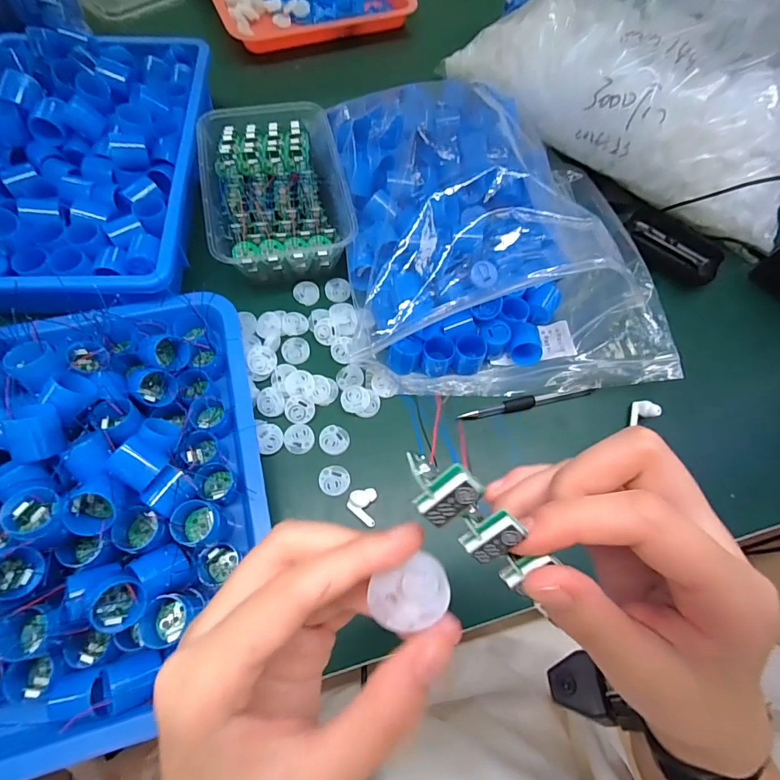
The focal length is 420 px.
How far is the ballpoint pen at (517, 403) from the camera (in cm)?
39.8
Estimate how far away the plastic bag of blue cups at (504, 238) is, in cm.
43.1
